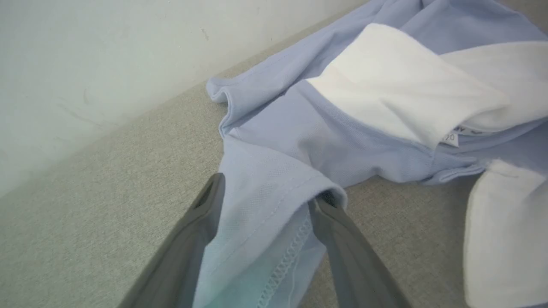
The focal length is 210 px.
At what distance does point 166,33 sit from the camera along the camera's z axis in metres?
0.33

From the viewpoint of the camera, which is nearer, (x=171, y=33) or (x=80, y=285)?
(x=80, y=285)

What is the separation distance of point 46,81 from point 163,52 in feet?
0.57

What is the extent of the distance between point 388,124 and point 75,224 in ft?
0.88

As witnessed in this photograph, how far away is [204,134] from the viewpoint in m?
0.21

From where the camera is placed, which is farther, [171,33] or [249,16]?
[249,16]

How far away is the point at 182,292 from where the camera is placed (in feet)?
0.19

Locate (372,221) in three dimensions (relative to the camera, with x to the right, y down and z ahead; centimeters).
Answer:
(6.4, 4.6, 13.3)

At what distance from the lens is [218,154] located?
19.0 centimetres

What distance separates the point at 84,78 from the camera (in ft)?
1.05

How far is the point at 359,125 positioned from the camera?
129 mm

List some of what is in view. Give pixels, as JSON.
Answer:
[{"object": "small label", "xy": [449, 137]}]

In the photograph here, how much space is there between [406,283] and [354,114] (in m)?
0.10

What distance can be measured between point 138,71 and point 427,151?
41.4 centimetres

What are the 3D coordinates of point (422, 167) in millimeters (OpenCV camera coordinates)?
(90, 11, 123)

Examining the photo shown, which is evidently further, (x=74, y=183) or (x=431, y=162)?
(x=74, y=183)

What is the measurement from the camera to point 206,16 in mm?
339

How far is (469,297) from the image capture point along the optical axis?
101 mm
